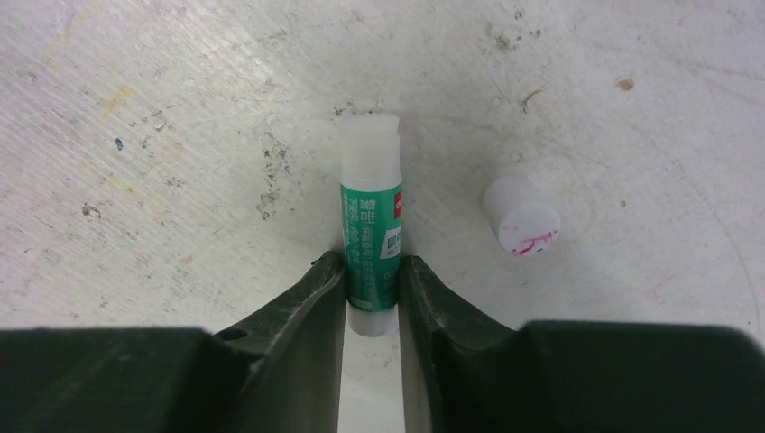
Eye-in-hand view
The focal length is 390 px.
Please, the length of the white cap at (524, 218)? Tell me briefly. Probably 2.8 centimeters.
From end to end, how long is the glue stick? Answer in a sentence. I'd put the glue stick at 7.8 centimeters.
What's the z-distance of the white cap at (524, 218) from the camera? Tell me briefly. About 11.9 centimeters.
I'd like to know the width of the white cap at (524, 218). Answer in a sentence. My estimate is 1.8 centimeters.
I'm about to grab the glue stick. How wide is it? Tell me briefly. About 1.8 centimeters across.
